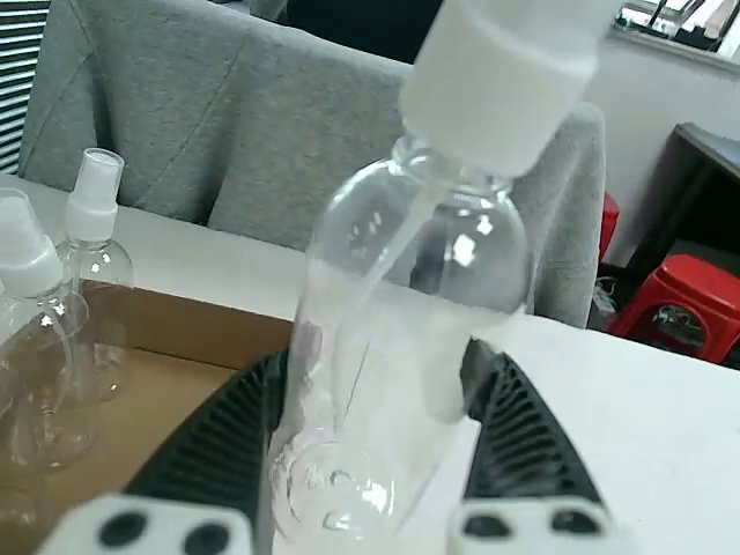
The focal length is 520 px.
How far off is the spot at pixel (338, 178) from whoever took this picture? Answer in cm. 47.0 centimetres
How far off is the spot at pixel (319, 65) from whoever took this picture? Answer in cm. 42.8 centimetres
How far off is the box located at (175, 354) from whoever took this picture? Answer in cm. 35.3 centimetres
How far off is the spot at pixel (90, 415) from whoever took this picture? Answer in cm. 30.0 centimetres
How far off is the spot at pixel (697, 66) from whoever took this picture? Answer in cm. 172.4 centimetres
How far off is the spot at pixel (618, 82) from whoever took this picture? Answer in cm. 176.7 centimetres
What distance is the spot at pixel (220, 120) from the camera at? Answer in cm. 45.0 centimetres
